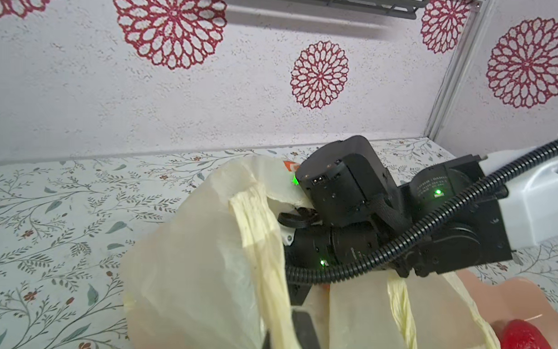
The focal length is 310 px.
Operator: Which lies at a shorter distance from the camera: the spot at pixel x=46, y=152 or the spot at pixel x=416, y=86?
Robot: It's the spot at pixel x=46, y=152.
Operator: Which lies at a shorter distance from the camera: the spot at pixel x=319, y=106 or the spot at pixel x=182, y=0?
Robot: It's the spot at pixel x=182, y=0.
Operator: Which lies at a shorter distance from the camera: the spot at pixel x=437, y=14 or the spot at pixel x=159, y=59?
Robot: It's the spot at pixel x=159, y=59.
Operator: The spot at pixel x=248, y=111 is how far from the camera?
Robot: The depth is 29.5 inches.
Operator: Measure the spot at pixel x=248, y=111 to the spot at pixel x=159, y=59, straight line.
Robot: Approximately 8.7 inches.
